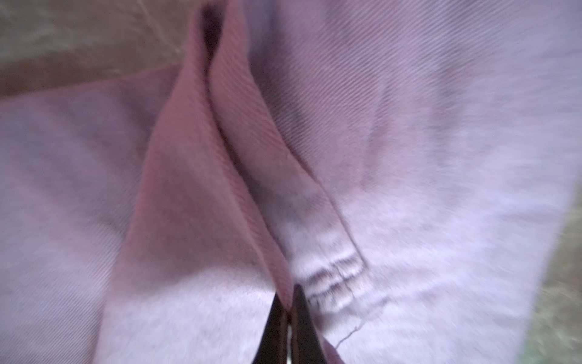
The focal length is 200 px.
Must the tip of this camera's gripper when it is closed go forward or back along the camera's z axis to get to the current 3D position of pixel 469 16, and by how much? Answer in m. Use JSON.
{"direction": "back", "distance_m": 0.021}

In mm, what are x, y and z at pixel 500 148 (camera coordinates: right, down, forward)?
(88, -13, 85)

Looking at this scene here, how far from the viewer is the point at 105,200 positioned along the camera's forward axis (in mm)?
93

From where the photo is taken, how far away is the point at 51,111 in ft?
0.27

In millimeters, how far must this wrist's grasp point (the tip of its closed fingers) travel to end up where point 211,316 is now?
48

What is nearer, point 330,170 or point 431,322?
point 330,170

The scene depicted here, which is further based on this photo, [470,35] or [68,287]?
[68,287]

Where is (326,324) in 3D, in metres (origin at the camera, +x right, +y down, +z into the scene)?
(0.021, 0.076, 0.116)

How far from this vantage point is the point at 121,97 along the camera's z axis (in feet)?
0.27

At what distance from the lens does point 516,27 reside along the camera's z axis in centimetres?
7.3

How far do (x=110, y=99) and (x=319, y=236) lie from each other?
105 millimetres

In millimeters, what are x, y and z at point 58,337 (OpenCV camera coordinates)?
(-121, 77, 107)

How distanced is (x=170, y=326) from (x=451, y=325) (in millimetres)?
155

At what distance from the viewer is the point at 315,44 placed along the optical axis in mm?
76

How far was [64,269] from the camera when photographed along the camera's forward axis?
0.10 metres

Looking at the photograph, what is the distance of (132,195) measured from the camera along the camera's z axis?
9.4cm

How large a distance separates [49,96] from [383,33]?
0.13m

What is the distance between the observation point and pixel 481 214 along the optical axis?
94mm

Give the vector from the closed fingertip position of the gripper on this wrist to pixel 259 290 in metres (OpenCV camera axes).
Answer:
(-0.015, 0.003, 0.013)

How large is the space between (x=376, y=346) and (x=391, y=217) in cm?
8.2

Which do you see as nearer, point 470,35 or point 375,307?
point 470,35

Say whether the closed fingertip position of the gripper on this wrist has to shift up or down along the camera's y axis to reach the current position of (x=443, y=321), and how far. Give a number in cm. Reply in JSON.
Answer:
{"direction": "down", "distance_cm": 2.4}

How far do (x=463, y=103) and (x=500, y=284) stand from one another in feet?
0.30

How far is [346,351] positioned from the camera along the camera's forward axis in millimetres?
125

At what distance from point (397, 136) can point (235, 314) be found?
0.12 metres
